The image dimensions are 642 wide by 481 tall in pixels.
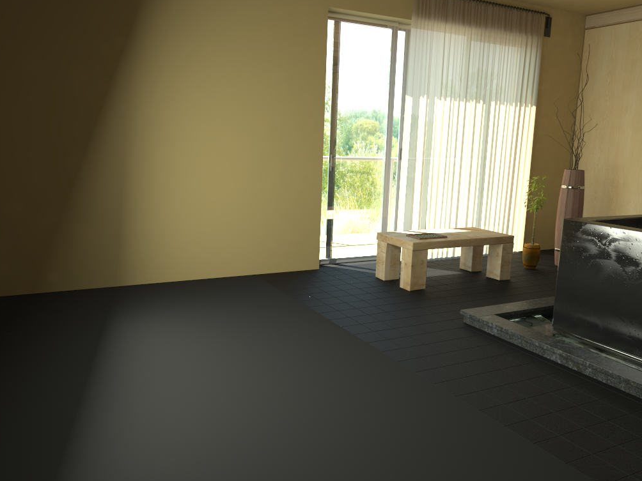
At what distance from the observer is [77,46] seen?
3.99 meters

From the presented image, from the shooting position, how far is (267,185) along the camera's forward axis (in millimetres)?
4862

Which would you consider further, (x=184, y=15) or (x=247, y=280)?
(x=247, y=280)

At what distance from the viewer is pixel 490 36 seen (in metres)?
5.67

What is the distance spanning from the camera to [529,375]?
2985mm

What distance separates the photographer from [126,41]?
4135 millimetres

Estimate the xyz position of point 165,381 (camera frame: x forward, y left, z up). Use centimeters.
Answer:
(277, 75, -68)

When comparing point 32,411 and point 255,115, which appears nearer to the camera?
point 32,411

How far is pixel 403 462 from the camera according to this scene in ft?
7.02

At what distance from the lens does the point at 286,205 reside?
4.98 m

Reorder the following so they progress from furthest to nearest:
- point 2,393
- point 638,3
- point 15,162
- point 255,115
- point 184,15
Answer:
point 638,3 > point 255,115 > point 184,15 > point 15,162 > point 2,393

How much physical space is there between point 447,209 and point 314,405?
12.0 ft

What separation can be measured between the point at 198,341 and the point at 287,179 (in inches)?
79.6

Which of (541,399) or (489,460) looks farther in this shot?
(541,399)

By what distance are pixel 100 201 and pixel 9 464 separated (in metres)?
2.52

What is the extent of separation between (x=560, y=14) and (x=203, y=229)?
4.54 metres

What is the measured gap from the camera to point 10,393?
2.58m

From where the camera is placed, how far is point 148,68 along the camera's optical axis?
13.9 ft

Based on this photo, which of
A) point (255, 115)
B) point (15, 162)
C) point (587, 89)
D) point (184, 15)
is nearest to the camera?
point (15, 162)

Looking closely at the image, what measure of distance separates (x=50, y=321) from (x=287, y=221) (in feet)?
6.98

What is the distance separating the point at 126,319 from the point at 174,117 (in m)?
1.65

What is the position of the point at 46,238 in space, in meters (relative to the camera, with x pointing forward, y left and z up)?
(4.11, 2.00, 0.01)

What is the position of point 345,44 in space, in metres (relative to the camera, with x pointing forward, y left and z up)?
(5.17, -0.23, 1.80)
